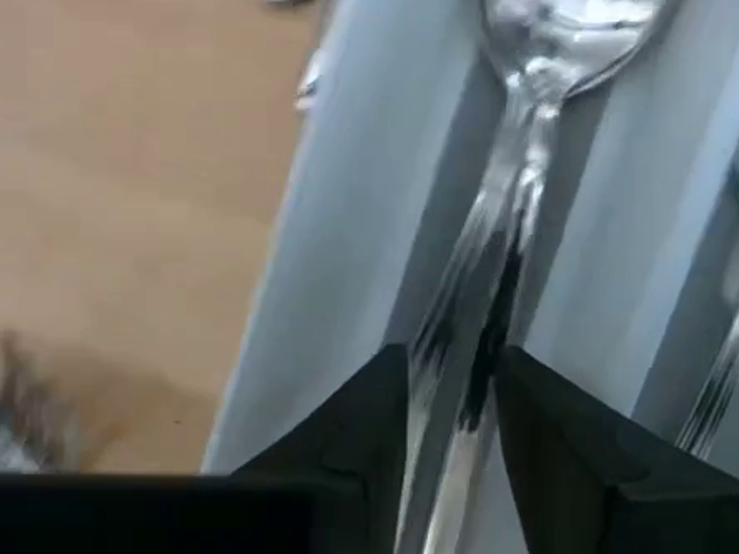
The distance between the lens and the point at column 734, row 458 is 4.6 inches.
Looking through the camera, the point at column 22, row 98 is about 5.9 inches away.
The distance between the lens and the point at column 691, row 441 is 4.5 inches.
The range from the camera to the point at column 367, row 446 is 2.6 inches.
